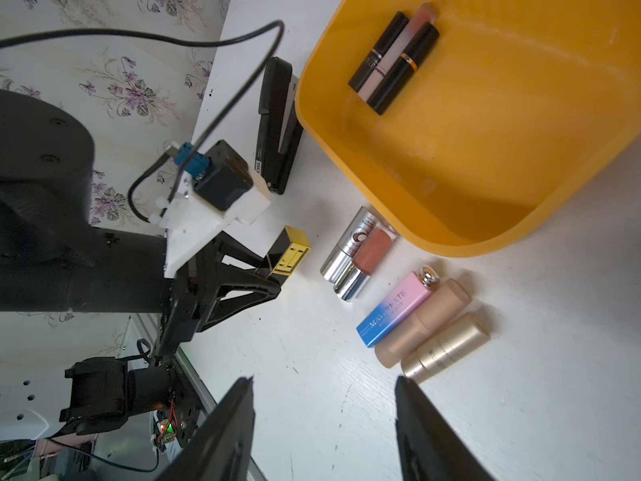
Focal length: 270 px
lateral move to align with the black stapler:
left by 5.2 centimetres
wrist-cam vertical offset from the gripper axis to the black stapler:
up by 5.1 centimetres
